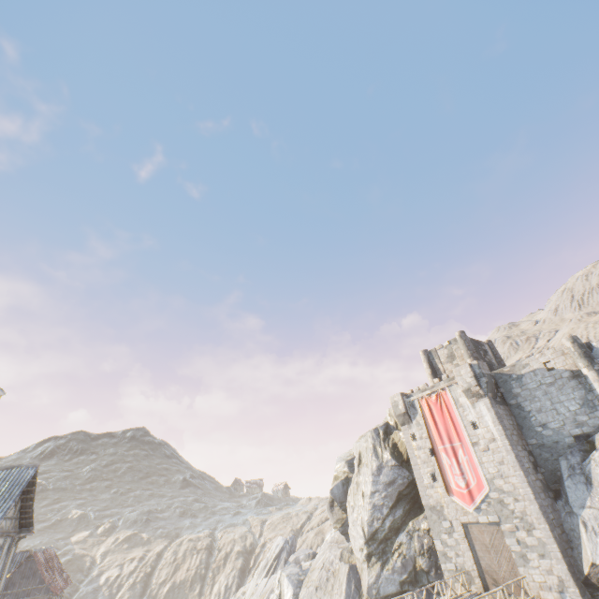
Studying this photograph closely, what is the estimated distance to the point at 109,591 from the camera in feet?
154

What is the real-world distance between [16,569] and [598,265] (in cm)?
11775

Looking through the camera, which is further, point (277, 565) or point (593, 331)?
point (593, 331)

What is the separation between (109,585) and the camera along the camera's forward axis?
1900 inches

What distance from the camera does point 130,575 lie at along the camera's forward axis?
51.0m

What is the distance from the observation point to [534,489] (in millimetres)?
20531

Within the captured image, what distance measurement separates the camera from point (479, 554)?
71.9ft

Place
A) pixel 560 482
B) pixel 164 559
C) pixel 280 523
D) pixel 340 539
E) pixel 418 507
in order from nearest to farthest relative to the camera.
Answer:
1. pixel 560 482
2. pixel 418 507
3. pixel 340 539
4. pixel 164 559
5. pixel 280 523

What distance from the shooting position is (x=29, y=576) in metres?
23.5

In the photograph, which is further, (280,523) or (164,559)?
(280,523)

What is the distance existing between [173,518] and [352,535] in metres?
63.2

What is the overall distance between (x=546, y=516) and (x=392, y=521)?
1322 centimetres

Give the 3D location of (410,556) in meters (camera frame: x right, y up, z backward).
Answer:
(9.77, -22.64, -26.39)

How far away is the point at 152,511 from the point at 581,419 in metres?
90.5

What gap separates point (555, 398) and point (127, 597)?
208 feet

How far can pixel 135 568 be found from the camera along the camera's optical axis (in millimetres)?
52562

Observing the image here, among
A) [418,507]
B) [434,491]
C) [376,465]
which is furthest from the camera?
[376,465]

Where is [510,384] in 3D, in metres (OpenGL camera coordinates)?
(17.84, -7.16, -25.31)

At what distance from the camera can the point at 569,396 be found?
22016 millimetres

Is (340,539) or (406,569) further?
(340,539)

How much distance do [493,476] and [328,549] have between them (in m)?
24.8

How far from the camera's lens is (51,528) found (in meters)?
65.4

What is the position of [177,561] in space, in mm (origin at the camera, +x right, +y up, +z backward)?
(-21958, -47029, -53844)
